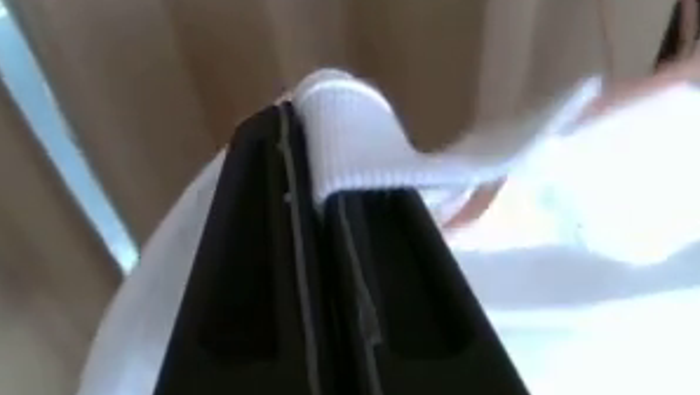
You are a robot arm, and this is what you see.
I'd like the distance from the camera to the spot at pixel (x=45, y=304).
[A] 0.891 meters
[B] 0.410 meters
[A]
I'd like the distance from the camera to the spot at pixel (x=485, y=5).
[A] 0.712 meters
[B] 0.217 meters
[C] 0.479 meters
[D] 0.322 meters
[A]
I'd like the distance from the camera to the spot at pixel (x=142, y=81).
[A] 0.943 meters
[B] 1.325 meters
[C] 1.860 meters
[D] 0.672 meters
[D]
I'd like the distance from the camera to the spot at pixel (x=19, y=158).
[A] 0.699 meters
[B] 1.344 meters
[A]
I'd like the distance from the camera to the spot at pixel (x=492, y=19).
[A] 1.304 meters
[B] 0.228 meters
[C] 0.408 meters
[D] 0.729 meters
[D]
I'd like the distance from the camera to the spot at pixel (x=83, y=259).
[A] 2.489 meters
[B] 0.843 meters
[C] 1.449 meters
[B]
